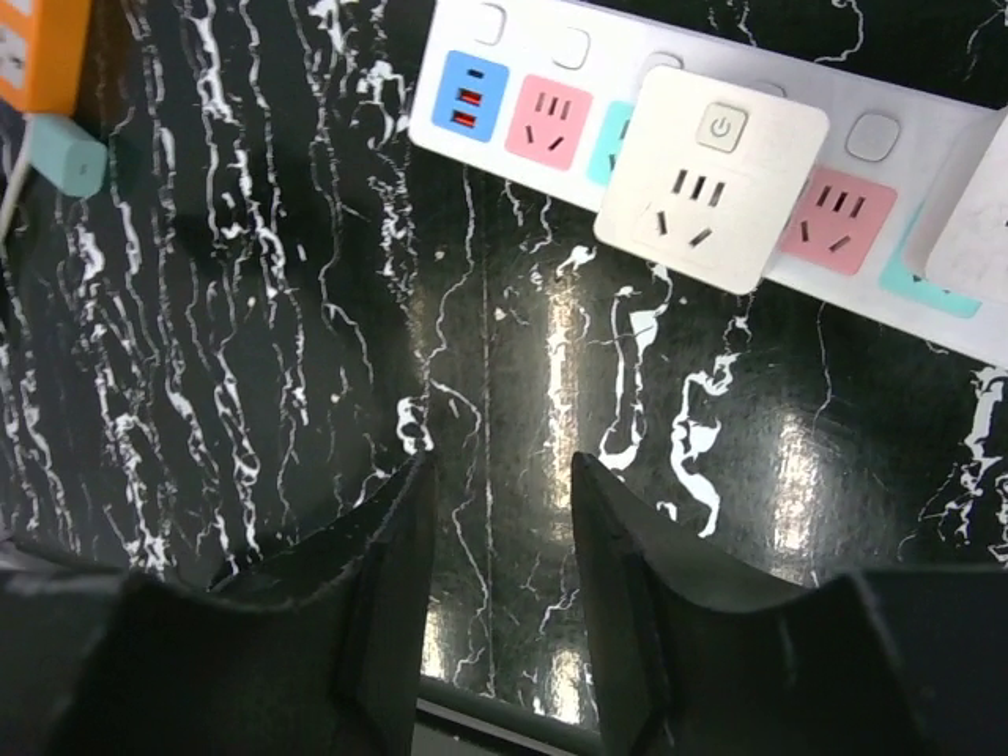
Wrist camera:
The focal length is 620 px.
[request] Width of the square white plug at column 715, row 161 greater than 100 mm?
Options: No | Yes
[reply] No
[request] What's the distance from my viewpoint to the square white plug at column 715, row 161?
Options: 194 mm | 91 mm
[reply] 194 mm
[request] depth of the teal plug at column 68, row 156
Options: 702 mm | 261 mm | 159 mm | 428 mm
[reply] 428 mm
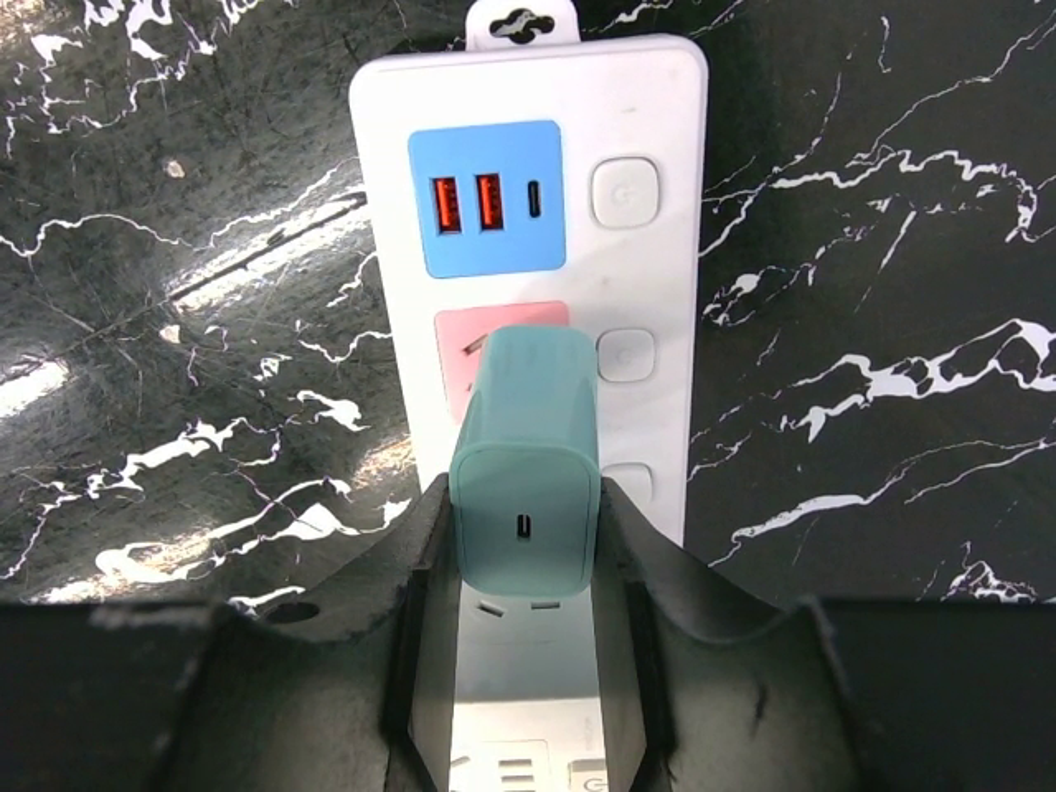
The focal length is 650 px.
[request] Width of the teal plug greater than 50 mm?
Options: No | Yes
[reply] No
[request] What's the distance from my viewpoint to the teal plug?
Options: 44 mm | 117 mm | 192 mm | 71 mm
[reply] 117 mm
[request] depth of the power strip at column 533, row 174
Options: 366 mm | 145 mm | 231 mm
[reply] 145 mm
